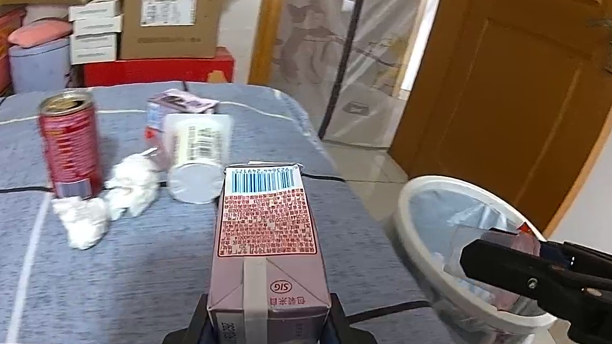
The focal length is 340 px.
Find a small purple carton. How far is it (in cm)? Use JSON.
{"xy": [270, 302], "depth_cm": 9.5}
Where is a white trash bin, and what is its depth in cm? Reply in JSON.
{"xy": [490, 337], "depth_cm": 23.9}
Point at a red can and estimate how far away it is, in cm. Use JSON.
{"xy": [67, 115], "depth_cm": 20.7}
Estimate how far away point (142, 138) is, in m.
0.348
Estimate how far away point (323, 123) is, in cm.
150.4
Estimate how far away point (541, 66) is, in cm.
63.2
